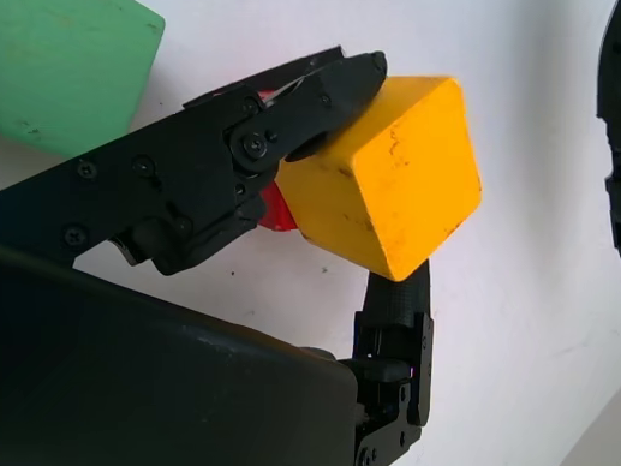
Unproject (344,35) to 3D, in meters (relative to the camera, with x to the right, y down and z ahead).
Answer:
(0.016, -0.093, 0.226)

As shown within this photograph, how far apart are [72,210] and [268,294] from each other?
17.2 cm

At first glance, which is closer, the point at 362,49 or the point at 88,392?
the point at 88,392

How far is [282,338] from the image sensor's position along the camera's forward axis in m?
0.254

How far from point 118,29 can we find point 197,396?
0.335 feet

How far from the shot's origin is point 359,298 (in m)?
0.281

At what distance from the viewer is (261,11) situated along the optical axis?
198 mm

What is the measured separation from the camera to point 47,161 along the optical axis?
16.6cm

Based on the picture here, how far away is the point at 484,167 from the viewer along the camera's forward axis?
1.052ft

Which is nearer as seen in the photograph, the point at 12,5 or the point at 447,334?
the point at 12,5

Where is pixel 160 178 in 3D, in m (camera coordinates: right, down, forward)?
(-0.025, -0.009, 0.081)

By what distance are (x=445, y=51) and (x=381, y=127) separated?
17.6 centimetres

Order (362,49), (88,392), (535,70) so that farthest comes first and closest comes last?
(535,70) > (362,49) > (88,392)

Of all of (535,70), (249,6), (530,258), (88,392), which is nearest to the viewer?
(88,392)

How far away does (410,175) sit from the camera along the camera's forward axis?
5.15 inches

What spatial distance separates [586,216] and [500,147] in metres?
0.178

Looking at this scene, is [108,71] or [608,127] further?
[608,127]

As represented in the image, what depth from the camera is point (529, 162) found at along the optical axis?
352 mm

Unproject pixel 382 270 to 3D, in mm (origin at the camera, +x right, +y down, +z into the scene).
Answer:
(21, 11, 136)

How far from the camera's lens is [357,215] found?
128 mm

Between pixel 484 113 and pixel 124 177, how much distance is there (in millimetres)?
278

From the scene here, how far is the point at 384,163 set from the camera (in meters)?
0.123

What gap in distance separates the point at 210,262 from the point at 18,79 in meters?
0.115
